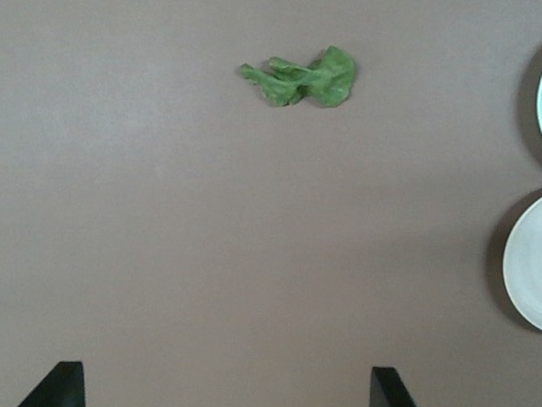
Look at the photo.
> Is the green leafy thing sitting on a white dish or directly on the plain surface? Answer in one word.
Surface
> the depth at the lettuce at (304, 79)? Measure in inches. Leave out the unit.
22.3
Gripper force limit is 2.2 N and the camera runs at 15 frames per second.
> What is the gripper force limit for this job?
2.2 N
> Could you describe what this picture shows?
A piece of green leafy lettuce lies on a plain greyish-brown surface, with two white round objects partly in view at the right edge and dark gripper fingers at the bottom.
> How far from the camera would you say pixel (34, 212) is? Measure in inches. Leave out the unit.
24.6
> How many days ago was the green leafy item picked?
Can't tell from a photo
